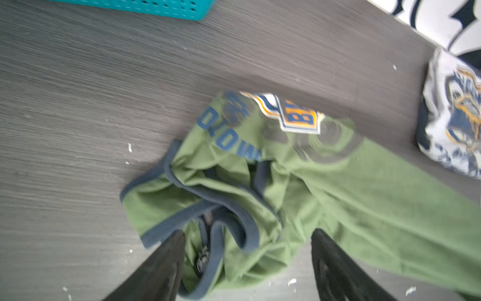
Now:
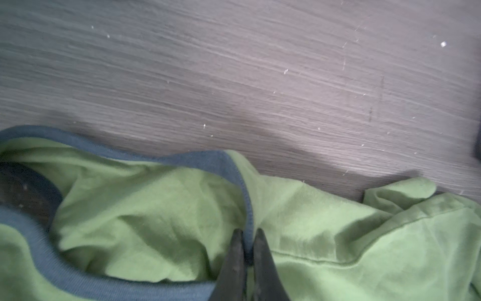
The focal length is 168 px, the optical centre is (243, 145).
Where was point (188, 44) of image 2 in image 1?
[236, 57]
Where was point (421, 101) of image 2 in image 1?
[381, 105]
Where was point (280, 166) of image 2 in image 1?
hidden
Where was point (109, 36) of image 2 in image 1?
[185, 48]
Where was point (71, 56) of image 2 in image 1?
[160, 61]
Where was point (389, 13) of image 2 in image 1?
[362, 44]
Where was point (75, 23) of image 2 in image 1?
[163, 38]
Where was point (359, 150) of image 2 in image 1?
hidden
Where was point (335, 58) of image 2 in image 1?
[328, 72]
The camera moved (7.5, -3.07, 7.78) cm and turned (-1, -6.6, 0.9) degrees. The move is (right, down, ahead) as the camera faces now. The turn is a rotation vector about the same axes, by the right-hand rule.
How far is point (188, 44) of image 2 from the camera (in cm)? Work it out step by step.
Same point in image 1: (236, 57)
Lens distortion: small, but non-square pixels can throw off triangulation
Depth by eye ≈ 17.7 cm
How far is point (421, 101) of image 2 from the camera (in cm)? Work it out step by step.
Same point in image 1: (381, 105)
Lens distortion: small
Without the rotation = (381, 105) rotated by (1, 6.6, -0.9) degrees = (417, 95)
Shift in y = 95 - 101 = -6 px, too small to triangulate
Depth by eye ≈ 23.6 cm
